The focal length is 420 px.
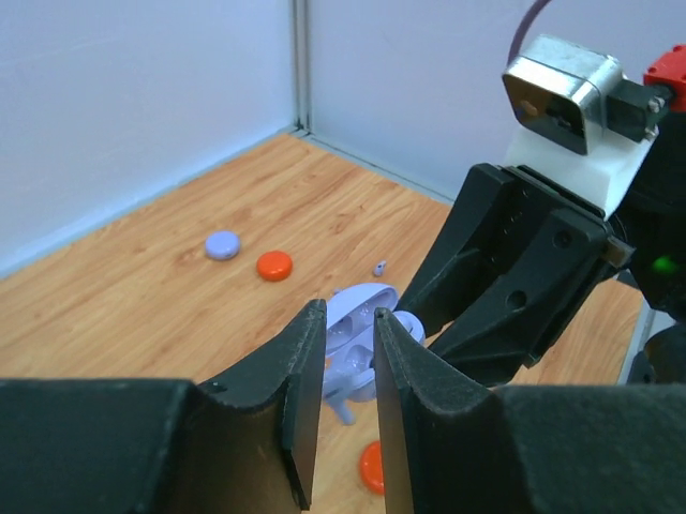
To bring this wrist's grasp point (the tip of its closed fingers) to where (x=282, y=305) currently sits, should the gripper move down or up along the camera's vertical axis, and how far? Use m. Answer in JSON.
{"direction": "down", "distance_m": 0.040}

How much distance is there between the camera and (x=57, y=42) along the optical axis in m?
0.517

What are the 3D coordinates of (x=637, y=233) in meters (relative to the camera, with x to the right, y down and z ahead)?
(0.171, -0.016, 0.246)

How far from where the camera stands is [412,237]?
2.161 feet

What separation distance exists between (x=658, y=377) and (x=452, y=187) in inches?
20.13

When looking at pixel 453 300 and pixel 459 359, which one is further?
pixel 453 300

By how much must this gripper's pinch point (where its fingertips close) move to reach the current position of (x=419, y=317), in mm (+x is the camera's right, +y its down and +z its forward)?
(37, 11, 70)

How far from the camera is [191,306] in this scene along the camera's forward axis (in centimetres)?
54.0

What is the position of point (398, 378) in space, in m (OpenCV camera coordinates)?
(0.009, 0.023, 0.082)

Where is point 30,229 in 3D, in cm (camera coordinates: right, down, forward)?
(-45.7, -4.5, 59.3)

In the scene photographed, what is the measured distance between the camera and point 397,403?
7.4cm

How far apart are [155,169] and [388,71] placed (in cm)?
44.8

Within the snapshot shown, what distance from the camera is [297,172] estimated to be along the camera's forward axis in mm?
774

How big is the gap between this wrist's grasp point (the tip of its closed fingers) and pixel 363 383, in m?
0.046

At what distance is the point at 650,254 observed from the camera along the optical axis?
25.8 centimetres

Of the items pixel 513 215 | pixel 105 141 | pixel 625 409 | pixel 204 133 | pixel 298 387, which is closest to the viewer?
pixel 625 409

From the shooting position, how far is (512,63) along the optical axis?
7.05 inches

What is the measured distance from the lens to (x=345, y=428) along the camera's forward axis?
435 mm

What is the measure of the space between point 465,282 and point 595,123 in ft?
0.320

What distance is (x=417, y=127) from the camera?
790mm

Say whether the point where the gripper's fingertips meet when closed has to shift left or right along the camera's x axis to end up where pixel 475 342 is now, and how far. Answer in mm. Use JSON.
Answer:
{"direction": "right", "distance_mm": 59}

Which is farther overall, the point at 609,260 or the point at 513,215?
the point at 513,215

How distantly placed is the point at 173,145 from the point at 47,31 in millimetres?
237

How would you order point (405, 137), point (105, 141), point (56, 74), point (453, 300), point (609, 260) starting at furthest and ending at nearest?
point (405, 137) → point (105, 141) → point (56, 74) → point (453, 300) → point (609, 260)

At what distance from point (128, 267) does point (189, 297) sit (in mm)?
111

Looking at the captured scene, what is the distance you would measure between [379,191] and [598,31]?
384mm

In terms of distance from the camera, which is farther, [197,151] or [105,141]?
[197,151]
